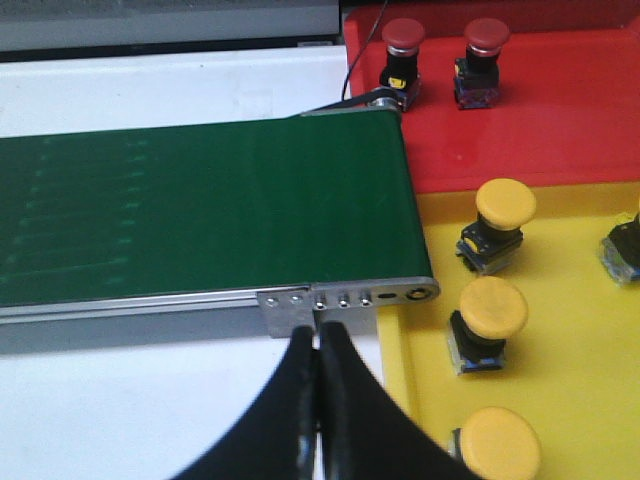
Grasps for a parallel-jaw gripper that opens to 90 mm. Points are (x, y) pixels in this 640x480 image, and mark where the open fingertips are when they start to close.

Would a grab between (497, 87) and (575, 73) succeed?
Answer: No

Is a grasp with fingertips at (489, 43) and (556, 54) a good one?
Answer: No

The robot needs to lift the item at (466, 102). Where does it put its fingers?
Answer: [[447, 55], [514, 65]]

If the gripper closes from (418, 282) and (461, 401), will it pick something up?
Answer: No

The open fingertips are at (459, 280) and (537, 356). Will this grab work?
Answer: Yes

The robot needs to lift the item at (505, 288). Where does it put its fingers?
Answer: [[439, 301], [531, 351]]

